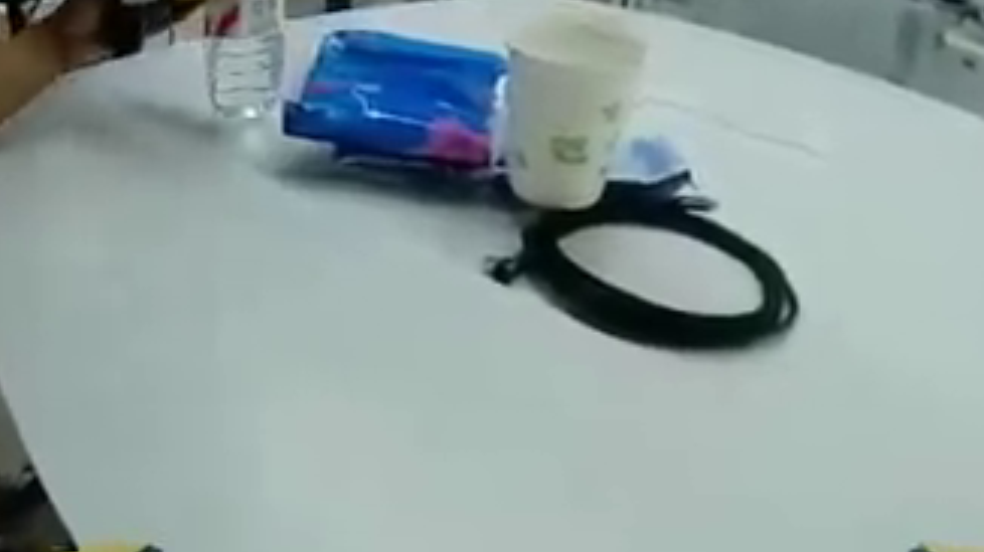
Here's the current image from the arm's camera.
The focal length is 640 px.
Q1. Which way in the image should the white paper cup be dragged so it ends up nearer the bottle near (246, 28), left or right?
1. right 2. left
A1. 2.

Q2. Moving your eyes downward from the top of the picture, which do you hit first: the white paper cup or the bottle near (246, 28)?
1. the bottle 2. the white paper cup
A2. 1.

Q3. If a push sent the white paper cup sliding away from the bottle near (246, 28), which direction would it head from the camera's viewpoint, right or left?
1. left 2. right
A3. 2.

